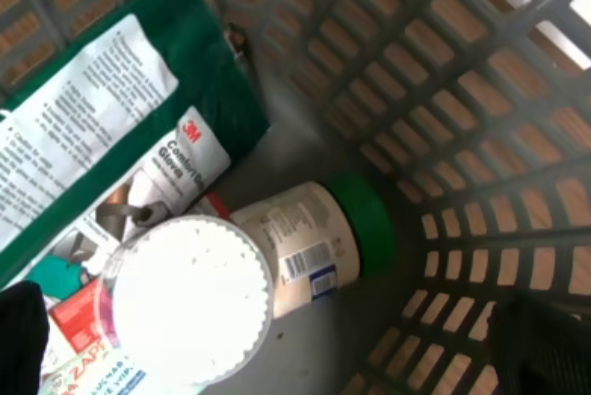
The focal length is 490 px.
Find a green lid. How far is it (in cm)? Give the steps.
Pixel: (355, 195)
Edge pixels: (345, 175), (384, 268)
Size in the image = sqrt((384 - 345)^2 + (268 - 175)^2) = 101 px
True size: about 6.0 cm
Depth = focal length * true size / size in the image = 490 * 6.0 / 101 = 29.1 cm
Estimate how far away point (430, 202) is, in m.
0.329
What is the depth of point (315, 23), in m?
0.285
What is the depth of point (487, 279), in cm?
27.5
